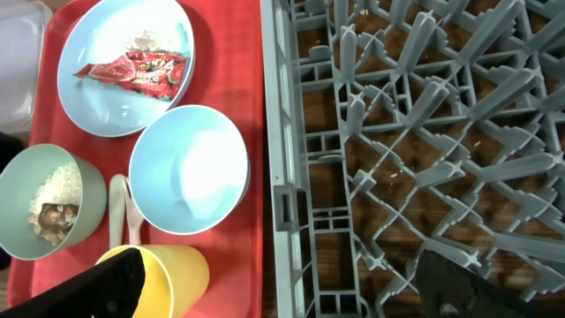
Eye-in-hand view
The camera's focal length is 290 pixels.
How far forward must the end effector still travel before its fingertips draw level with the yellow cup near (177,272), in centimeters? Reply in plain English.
Along the gripper's pointing direction, the yellow cup near (177,272) lies ahead of the fingertips by 9.5 cm.
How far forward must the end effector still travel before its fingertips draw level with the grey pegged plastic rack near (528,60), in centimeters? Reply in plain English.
Along the gripper's pointing direction, the grey pegged plastic rack near (528,60) lies ahead of the fingertips by 19.0 cm.
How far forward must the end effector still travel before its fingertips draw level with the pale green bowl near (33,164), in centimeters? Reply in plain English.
Along the gripper's pointing direction, the pale green bowl near (33,164) lies ahead of the fingertips by 21.4 cm.
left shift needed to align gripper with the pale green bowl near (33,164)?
Yes
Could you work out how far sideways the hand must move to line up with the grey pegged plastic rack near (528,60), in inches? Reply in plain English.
Taken left-right from the claw, the grey pegged plastic rack near (528,60) is located 8.5 in to the right.
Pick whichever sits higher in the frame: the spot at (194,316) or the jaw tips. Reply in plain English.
In the frame, the jaw tips appear higher than the spot at (194,316).
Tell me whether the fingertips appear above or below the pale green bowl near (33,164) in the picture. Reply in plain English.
The fingertips appear below the pale green bowl near (33,164) in the picture.
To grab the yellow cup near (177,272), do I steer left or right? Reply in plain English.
In this image, the yellow cup near (177,272) sits on the gripper's left.
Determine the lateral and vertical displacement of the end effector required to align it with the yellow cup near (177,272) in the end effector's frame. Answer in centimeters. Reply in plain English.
To line the gripper up with the yellow cup near (177,272) in its own frame, it should move 8.1 cm to the left and 10.5 cm down.
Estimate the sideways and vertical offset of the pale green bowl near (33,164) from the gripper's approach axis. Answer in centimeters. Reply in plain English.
Aligning the claw with the pale green bowl near (33,164) in the end effector's frame takes 27.9 cm to the left and 6.8 cm down.
